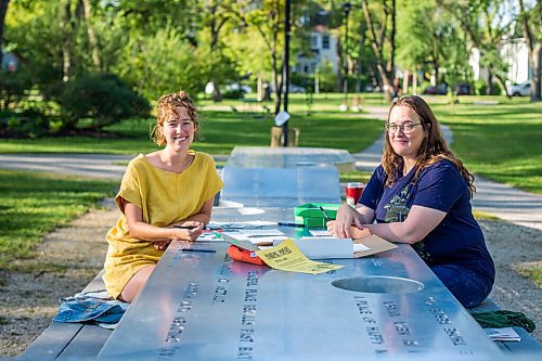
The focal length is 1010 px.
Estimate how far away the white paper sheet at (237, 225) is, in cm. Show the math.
Opposite edges: (206, 226), (277, 224)
Real size parallel to the image plane ≈ 38.6 cm
Size in the image = sqrt((277 - 206)^2 + (226 - 224)^2) = 71 px
Distance = focal length * real size / size in the image = 1010 * 38.6 / 71 = 549.1 cm
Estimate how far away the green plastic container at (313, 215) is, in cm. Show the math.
Opposite edges: (294, 215), (336, 215)
Real size parallel to the image plane ≈ 22.4 cm
Size in the image = 336 - 294 = 42 px
Distance = focal length * real size / size in the image = 1010 * 22.4 / 42 = 538.7 cm
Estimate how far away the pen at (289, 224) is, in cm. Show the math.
Opposite edges: (277, 223), (304, 225)
Real size parallel to the image plane ≈ 15.0 cm
Size in the image = sqrt((304 - 277)^2 + (225 - 223)^2) = 27 px
Distance = focal length * real size / size in the image = 1010 * 15.0 / 27 = 561.1 cm
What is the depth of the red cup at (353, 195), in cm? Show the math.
Opposite edges: (354, 182), (354, 206)
Real size parallel to the image plane ≈ 14.9 cm
Size in the image = 206 - 182 = 24 px
Distance = focal length * real size / size in the image = 1010 * 14.9 / 24 = 627.0 cm
